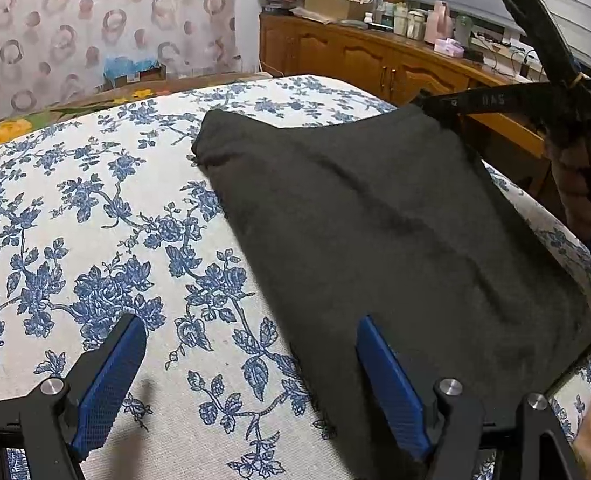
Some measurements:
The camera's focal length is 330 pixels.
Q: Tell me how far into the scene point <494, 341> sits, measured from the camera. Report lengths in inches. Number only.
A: 5.5
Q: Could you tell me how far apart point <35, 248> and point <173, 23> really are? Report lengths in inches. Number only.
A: 76.5
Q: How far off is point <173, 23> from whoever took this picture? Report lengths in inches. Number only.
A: 60.4
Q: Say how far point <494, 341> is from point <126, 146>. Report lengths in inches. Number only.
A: 11.5
